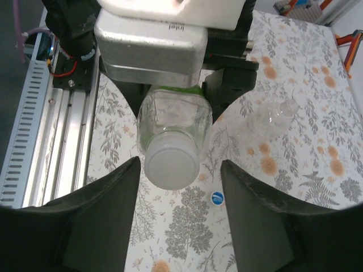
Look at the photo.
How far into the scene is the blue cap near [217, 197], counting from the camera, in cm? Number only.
43
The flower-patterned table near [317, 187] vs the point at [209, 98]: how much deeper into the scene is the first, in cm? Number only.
33
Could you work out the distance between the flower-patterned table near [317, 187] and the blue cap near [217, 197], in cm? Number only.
26
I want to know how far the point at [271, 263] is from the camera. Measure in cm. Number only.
7
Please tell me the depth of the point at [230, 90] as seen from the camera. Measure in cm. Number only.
15
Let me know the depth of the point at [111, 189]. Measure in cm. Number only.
9
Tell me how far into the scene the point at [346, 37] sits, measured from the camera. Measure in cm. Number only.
73
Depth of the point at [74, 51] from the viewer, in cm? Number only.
44
